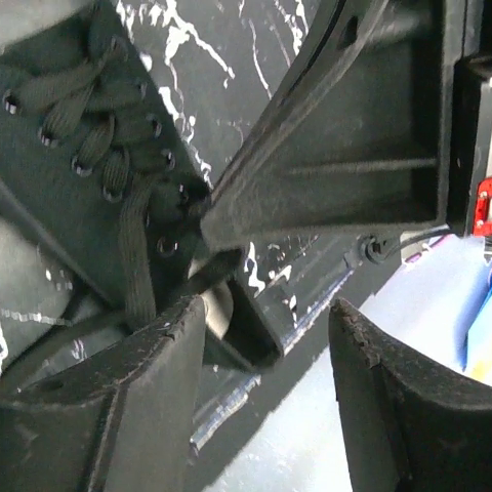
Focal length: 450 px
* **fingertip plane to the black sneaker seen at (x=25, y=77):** 7.1 centimeters
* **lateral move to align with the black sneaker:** Left: 8.9 centimeters
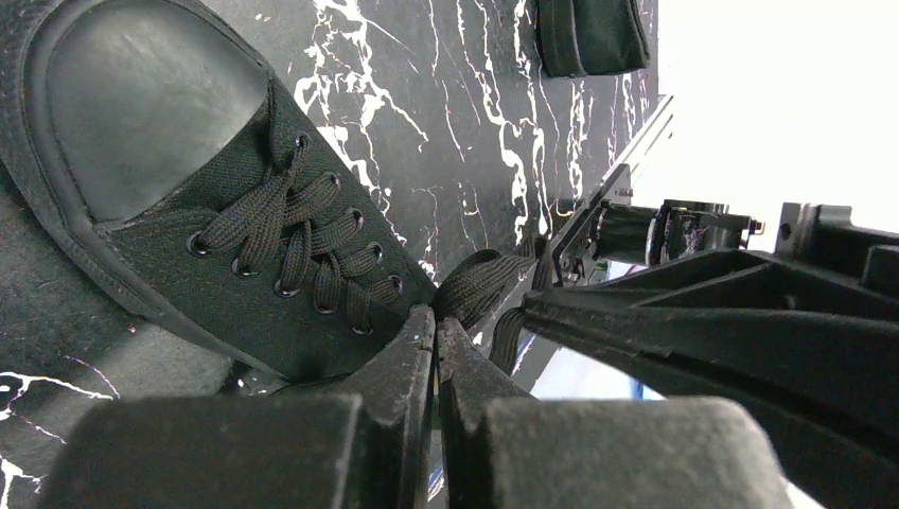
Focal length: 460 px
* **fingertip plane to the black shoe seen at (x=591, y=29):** 25.7 centimeters
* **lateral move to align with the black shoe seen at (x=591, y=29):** Right: 11.1 centimeters
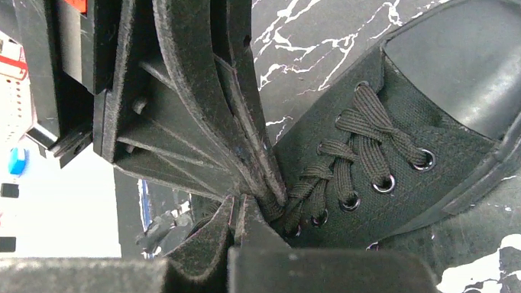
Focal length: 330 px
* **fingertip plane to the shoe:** 1.4 centimeters
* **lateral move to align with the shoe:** Right: 7.7 centimeters
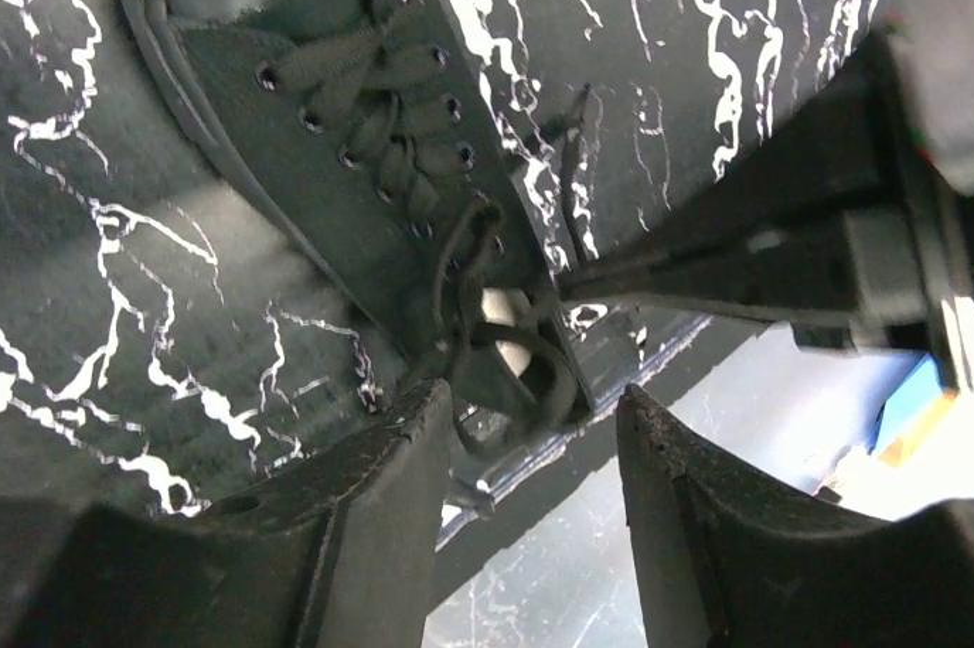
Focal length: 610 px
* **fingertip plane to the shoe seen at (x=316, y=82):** 8.0 centimeters
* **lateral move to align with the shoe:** Left: 6.2 centimeters
